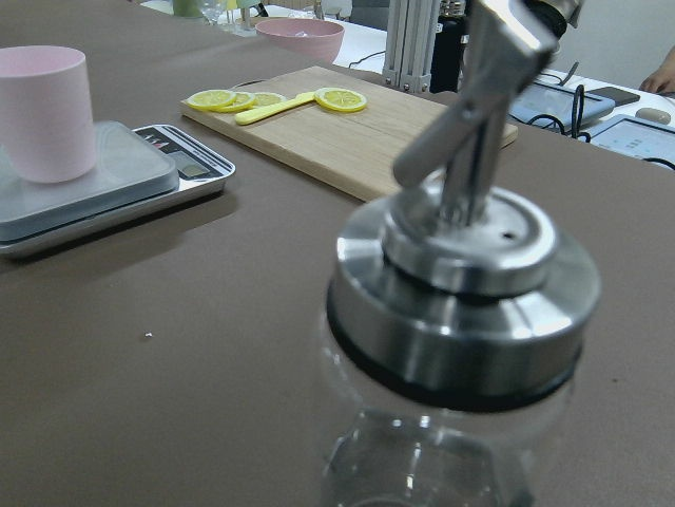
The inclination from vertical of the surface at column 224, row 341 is 90 degrees.
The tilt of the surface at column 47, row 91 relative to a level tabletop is 80 degrees.
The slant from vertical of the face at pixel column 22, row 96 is 10 degrees.
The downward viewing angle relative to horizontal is 36 degrees.
